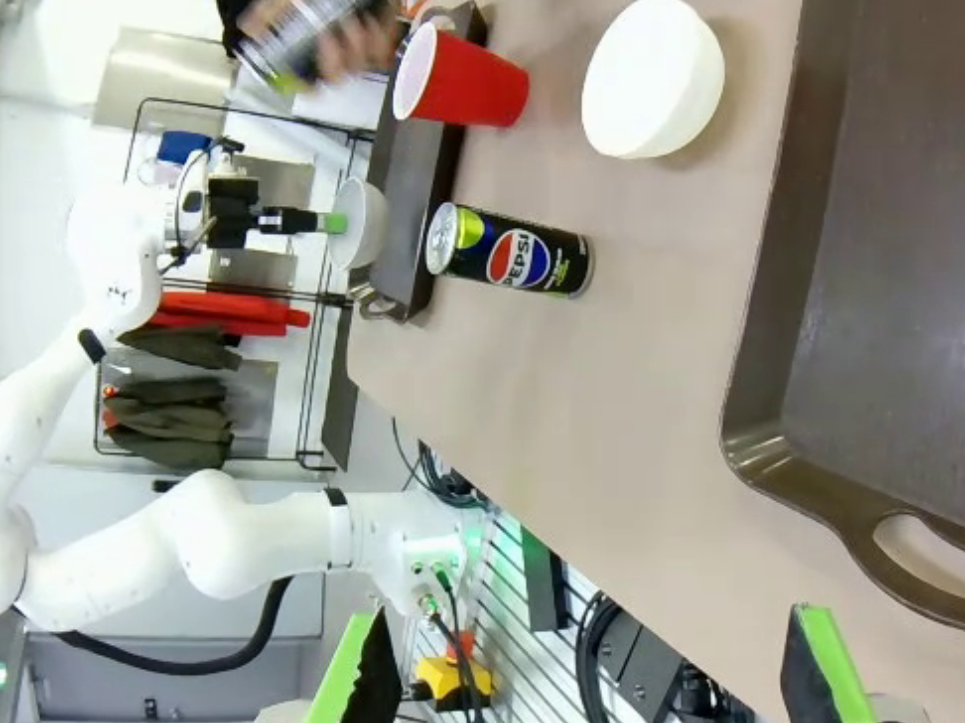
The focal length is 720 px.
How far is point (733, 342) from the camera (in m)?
0.408
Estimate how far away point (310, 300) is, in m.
4.383
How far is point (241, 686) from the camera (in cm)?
413.2
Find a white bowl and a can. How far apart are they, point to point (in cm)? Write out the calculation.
White bowl: at (656, 70), depth ≈ 39.8 cm
Can: at (471, 243), depth ≈ 47.5 cm
Difference in the image plane ≈ 15.0 cm
Depth difference = 47.5 − 39.8 = 7.7 cm
Total distance = √(difference in the image plane² + depth difference²) = √(15.0² + 7.7²) = 16.9 cm
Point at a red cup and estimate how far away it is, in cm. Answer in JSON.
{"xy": [453, 80], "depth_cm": 59.1}
